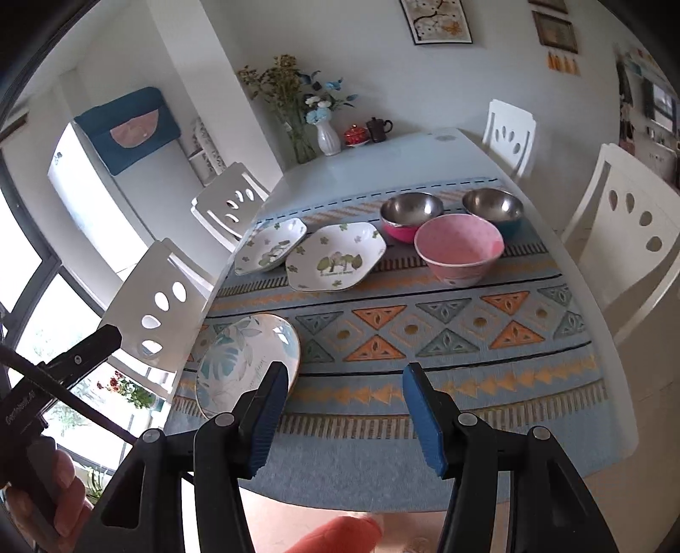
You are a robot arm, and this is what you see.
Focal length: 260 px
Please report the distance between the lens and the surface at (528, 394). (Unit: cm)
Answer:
24 centimetres
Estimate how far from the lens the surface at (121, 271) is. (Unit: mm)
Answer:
1067 millimetres
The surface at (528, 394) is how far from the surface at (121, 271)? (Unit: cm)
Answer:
170 centimetres
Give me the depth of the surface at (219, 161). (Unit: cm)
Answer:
95 centimetres
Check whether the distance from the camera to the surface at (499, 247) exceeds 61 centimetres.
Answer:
nope
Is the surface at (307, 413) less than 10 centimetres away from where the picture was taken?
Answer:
nope
